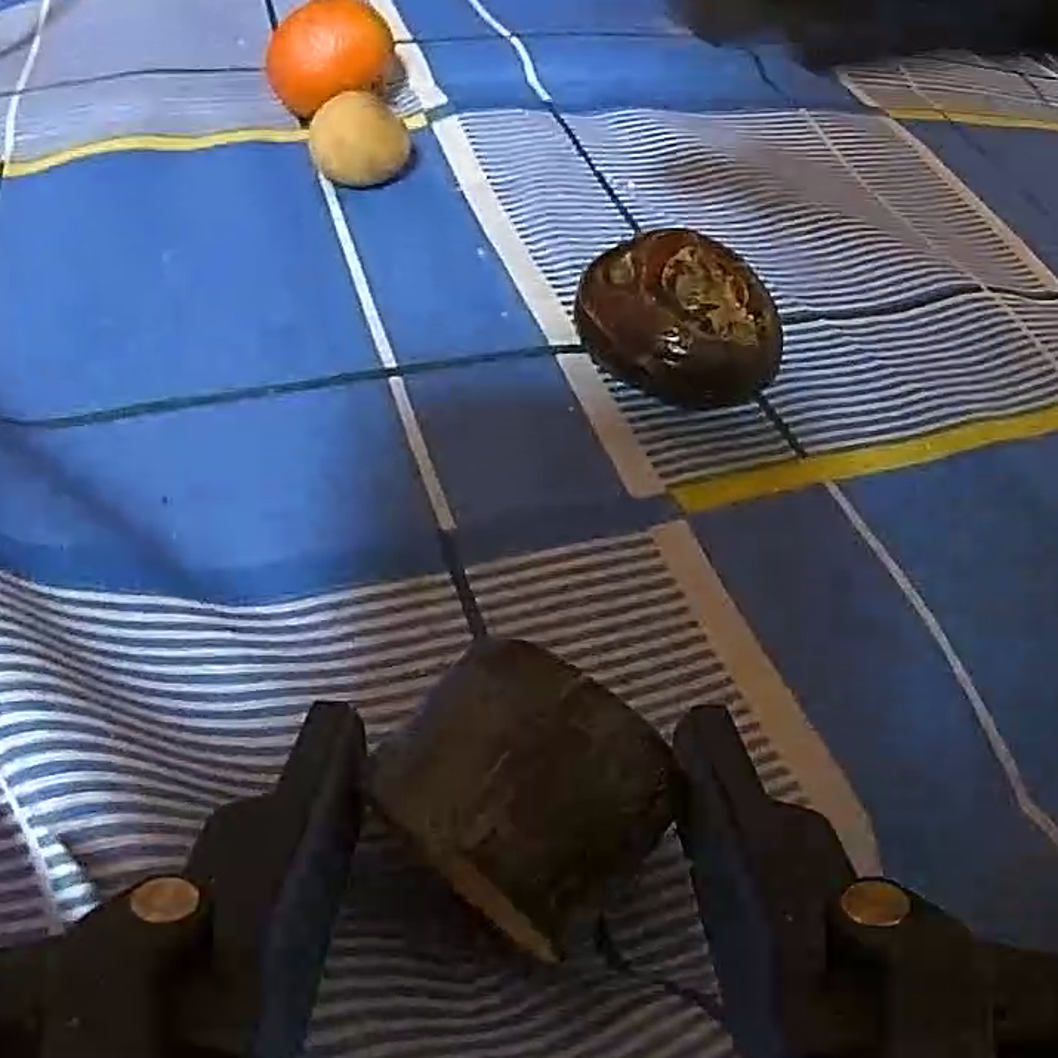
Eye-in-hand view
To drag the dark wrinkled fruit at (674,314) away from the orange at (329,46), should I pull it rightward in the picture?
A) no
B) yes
B
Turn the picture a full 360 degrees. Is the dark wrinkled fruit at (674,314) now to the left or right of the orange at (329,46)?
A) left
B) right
B
